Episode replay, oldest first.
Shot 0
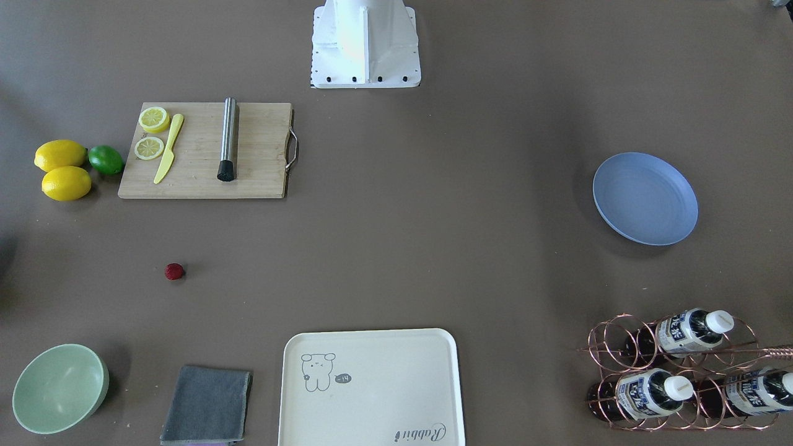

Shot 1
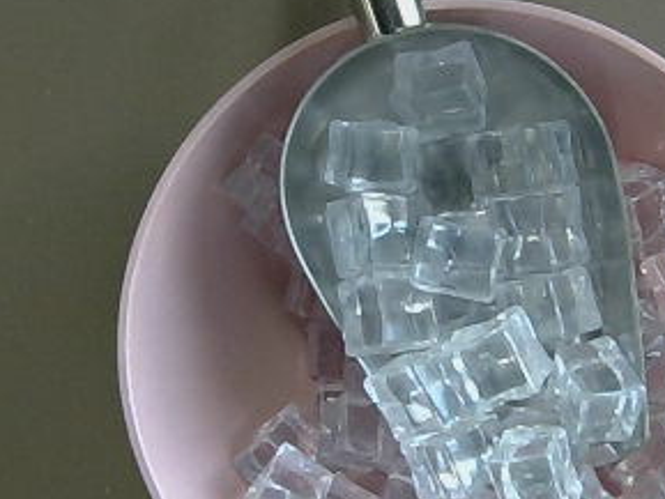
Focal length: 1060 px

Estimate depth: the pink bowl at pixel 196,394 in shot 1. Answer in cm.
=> 35
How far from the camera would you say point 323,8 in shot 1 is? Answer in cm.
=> 42
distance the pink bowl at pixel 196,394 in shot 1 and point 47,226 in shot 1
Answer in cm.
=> 12
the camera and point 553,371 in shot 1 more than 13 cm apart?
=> yes
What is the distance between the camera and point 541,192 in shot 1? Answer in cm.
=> 31
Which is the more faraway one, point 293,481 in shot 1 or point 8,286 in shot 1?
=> point 8,286 in shot 1
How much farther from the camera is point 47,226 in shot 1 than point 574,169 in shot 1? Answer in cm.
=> 12
